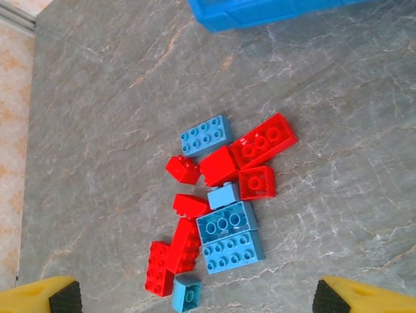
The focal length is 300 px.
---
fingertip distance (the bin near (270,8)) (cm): 30.1
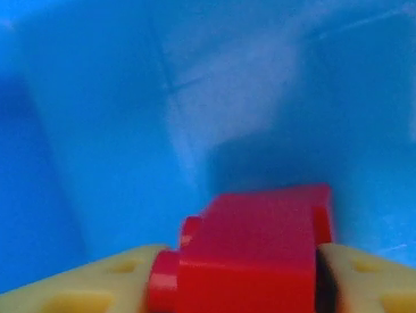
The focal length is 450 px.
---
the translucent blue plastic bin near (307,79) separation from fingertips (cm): 4.6
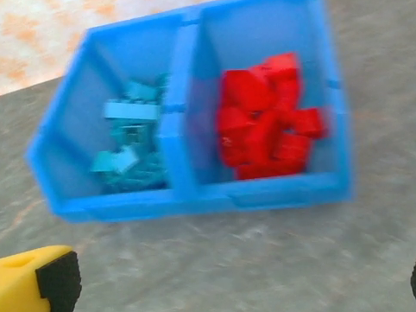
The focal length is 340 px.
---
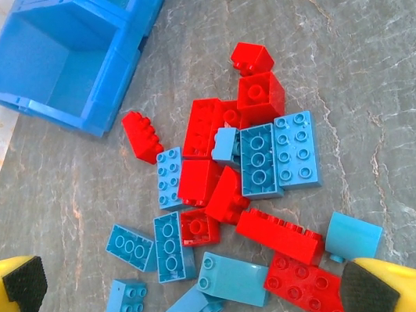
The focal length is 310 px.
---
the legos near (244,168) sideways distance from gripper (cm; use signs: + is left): -4.6
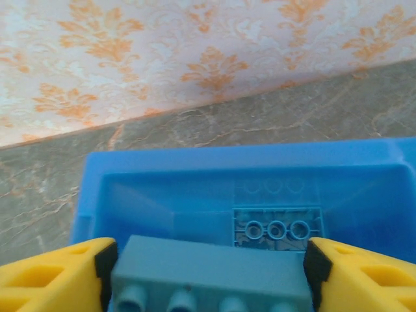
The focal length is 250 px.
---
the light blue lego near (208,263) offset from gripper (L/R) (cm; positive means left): +0.1
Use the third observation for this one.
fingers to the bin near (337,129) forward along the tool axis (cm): 17.5
